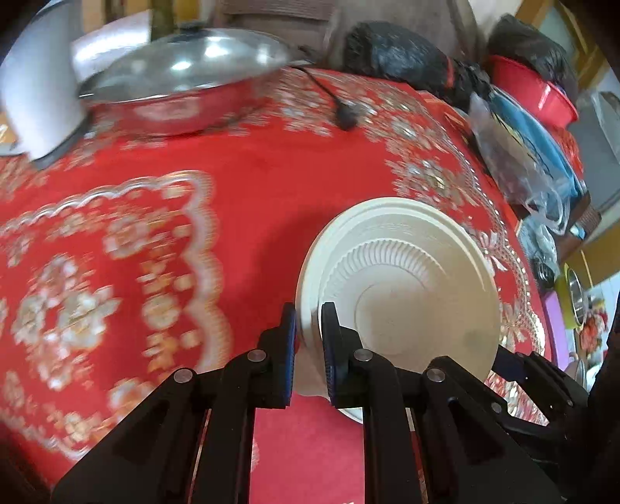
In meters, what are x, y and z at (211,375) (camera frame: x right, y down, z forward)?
(-0.033, 0.042, 0.071)

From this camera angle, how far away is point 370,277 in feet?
0.538

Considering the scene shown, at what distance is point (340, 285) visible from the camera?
158 mm

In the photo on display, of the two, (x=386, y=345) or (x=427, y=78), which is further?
(x=427, y=78)

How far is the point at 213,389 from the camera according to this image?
65mm

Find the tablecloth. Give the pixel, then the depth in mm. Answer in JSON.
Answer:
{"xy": [232, 185], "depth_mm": 212}

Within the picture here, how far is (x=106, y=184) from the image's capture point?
183 mm

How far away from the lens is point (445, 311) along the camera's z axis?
6.35 inches

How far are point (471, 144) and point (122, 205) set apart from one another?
1.895ft

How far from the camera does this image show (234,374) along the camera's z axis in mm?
67

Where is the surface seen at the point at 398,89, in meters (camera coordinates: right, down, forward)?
(0.201, -0.364, 0.410)

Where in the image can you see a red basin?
(539, 92)

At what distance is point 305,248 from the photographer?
200mm

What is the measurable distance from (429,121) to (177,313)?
499mm

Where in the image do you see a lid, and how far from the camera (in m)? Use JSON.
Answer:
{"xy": [186, 81], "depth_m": 0.251}

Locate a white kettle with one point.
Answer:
[34, 97]

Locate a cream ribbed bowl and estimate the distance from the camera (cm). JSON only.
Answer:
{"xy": [403, 287], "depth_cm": 16.8}

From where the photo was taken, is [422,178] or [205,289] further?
[422,178]

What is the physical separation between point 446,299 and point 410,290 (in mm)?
32

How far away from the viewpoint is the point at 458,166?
322mm

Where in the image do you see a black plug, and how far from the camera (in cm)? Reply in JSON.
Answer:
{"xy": [344, 116], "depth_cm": 27.0}

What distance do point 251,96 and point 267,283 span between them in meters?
0.199

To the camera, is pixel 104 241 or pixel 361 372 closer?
pixel 361 372
